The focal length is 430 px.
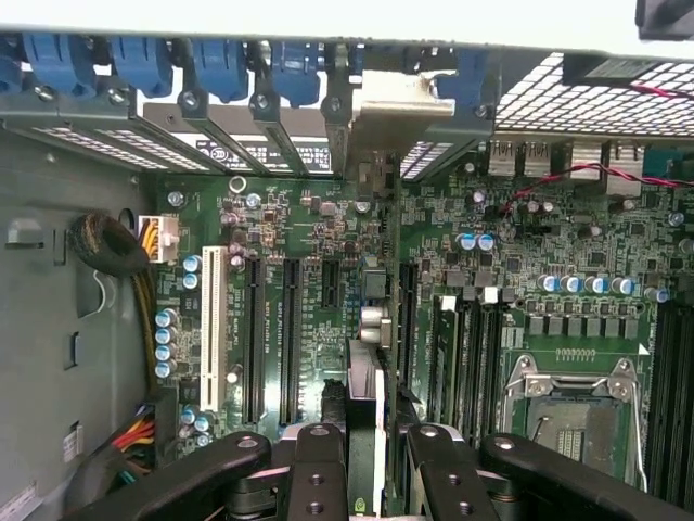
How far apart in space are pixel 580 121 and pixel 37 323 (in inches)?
8.83

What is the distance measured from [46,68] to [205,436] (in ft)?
0.630

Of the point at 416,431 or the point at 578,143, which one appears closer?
the point at 416,431

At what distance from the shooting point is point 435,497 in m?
0.076

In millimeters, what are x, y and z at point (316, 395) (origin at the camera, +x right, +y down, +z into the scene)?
(-16, 71, 233)

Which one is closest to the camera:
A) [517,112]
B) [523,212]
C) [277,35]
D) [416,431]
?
[277,35]

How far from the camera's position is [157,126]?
135 millimetres

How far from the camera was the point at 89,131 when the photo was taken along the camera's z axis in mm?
135

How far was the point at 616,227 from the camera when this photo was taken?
0.754 feet

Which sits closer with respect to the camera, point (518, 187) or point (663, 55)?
point (663, 55)

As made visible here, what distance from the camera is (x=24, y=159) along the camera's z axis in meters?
0.143

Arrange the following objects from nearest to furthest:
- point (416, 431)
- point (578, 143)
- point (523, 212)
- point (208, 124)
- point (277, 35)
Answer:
point (277, 35) < point (416, 431) < point (208, 124) < point (578, 143) < point (523, 212)

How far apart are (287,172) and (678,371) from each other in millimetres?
238

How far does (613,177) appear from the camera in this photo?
19.8cm

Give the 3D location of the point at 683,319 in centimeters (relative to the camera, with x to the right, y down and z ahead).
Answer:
(18.4, 2.9, 23.0)

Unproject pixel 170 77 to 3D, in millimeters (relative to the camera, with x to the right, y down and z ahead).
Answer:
(-47, -50, 113)

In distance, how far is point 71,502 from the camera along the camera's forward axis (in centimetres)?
16.9

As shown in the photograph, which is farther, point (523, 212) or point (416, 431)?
point (523, 212)

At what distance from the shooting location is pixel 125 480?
198 mm

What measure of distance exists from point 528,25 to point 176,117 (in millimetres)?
101

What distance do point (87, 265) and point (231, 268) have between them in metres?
0.073

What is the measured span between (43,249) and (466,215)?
0.192m

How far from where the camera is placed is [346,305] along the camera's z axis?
0.232 m
